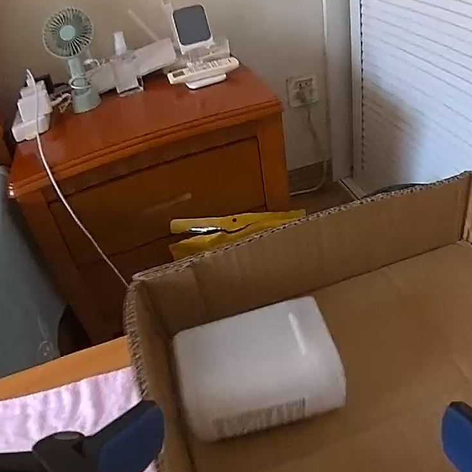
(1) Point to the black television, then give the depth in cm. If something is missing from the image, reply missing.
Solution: missing
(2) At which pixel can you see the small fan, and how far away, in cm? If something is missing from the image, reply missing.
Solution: [70, 46], 72.4 cm
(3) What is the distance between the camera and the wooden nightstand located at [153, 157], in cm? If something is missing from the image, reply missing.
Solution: The camera's distance to the wooden nightstand located at [153, 157] comes out to 72.3 cm.
